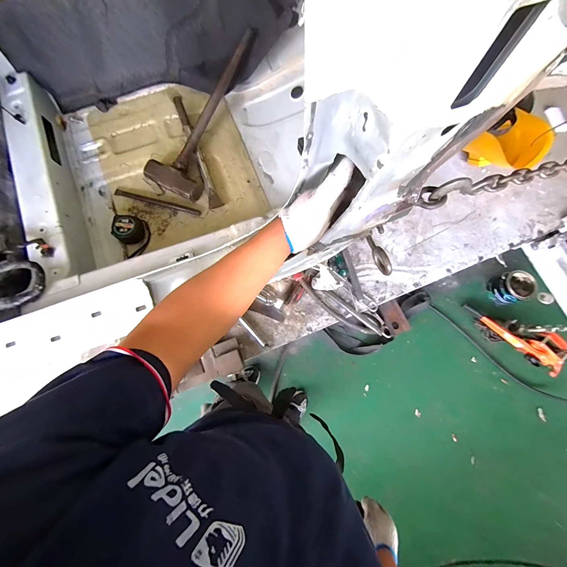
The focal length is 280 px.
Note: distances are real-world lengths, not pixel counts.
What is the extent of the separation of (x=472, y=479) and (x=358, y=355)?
0.799 metres

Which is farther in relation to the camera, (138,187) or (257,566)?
(138,187)

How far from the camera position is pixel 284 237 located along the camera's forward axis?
399 mm

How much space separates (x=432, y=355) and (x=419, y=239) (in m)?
0.725

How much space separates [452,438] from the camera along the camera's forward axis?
1.376m

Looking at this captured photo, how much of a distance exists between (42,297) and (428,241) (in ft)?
3.833

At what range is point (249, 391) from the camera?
1.005m

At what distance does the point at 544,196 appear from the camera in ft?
3.731

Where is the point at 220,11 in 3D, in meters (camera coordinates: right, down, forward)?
(-0.148, -0.635, 0.644)

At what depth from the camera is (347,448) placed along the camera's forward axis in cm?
130.9

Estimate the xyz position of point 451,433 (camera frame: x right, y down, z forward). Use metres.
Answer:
(0.841, 0.750, 1.380)

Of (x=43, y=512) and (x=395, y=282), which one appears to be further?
(x=395, y=282)

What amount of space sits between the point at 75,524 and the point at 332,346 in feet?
4.489

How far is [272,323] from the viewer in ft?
3.181

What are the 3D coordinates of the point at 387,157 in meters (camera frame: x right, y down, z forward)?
(0.109, -0.131, 0.288)

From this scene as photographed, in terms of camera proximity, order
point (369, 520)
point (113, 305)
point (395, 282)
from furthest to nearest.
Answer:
point (395, 282) → point (369, 520) → point (113, 305)

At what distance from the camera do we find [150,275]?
0.507m

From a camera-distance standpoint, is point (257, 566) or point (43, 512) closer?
point (43, 512)

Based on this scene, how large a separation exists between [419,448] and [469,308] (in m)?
0.774

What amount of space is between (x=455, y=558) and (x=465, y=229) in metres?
1.502

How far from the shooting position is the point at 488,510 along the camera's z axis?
1327 mm

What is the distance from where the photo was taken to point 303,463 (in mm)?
328

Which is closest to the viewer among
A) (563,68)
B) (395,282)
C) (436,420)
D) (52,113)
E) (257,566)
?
(257,566)
